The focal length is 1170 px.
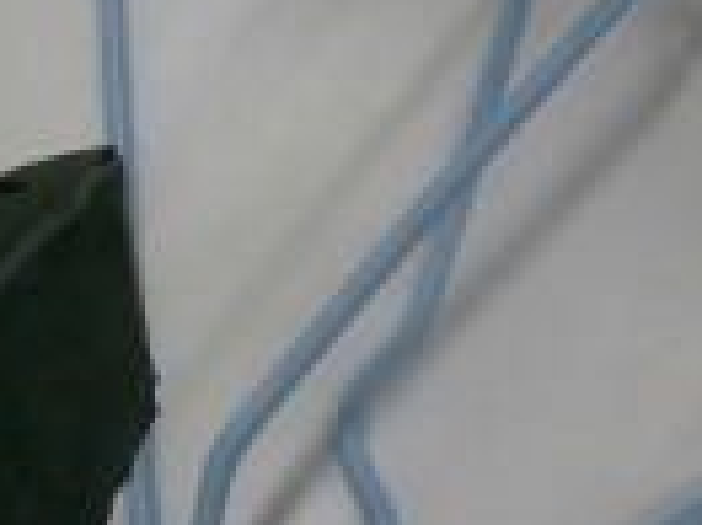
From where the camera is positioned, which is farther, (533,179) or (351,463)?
(533,179)

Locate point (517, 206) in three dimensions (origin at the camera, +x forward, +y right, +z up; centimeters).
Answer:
(22.4, 3.3, 1.1)

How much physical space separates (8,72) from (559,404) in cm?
11.8

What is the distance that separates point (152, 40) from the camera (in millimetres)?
231

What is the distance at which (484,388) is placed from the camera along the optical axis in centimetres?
20.8

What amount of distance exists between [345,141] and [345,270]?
0.088ft

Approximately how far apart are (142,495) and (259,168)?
0.065 m

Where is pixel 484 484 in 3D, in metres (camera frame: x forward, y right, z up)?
(0.201, 0.024, -0.039)

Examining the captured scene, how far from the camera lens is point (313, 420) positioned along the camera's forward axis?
0.665 feet

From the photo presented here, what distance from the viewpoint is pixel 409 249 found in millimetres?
218

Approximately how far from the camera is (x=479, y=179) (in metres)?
0.226

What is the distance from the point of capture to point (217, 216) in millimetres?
217

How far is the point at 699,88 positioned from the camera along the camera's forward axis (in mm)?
240

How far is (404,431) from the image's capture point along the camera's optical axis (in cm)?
20.4

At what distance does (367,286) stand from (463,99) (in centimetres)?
4.5

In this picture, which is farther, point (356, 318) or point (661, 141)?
point (661, 141)

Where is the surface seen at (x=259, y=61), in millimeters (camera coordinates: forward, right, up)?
(231, -17, 38)

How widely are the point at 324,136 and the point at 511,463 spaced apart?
72mm

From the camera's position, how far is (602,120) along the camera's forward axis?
0.234 m
